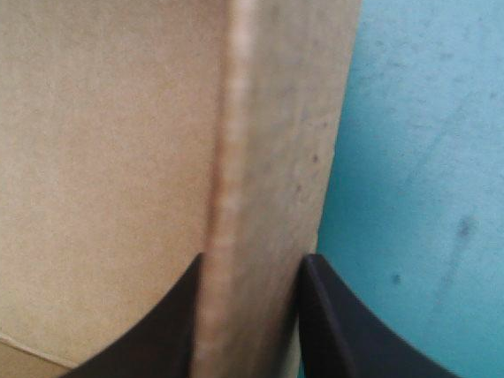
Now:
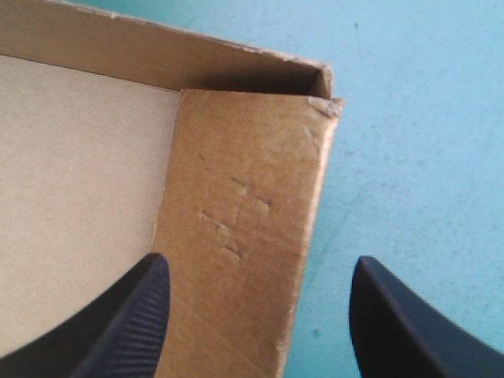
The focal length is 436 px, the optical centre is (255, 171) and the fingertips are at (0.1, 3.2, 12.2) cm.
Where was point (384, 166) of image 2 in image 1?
[496, 71]
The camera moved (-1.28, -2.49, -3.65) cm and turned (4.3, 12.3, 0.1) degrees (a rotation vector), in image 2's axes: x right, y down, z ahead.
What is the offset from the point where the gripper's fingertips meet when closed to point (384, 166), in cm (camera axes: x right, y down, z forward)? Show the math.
Match in image 1: (496, 71)
Lens distortion: small
Corrected for the turn = (496, 71) rotated by (-4.3, -12.3, -0.1) degrees = (383, 112)
Disparity in y = 112 - 166 = -54 px
Pixels from centre = 112 - 171 = -59 px
Depth = (focal length · move down - pixels from centre · move ahead) / disparity = (436 · (-2.49) - (-59) · (-3.65)) / (-54) = (-1085.64 - 215.35) / (-54) = -1300.99 / (-54) = 24.1 cm
Right of the camera = (x - centre x) · depth / focal length = (384 - 255) · 24.1 / 436 = 7.1 cm
Down from the camera = (y - centre y) · depth / focal length = (166 - 171) · 24.1 / 436 = -0.3 cm
From the fingertips = (right, down, depth) - fingertips = (7.1, -0.3, 24.1) - (0.1, 3.2, 12.2) = (7.0, -3.5, 11.9) cm
Between the fingers? no
